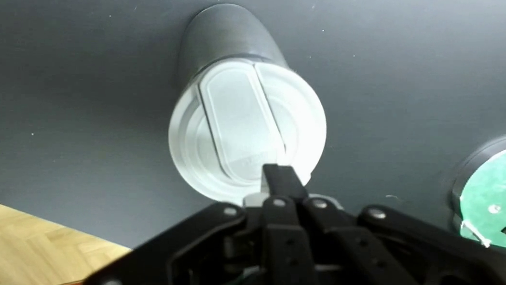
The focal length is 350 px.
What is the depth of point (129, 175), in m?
0.48
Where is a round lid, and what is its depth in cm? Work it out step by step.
Pixel: (247, 123)
Opposite edges: (171, 118), (323, 147)
Size in pixels = √((323 - 171)² + (147 - 118)²) = 155 px
Real size ≈ 8.9 cm
Distance = focal length · real size / size in pixels = 350 · 8.9 / 155 = 20.1 cm
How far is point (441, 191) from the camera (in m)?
0.51
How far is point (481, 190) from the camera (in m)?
0.49
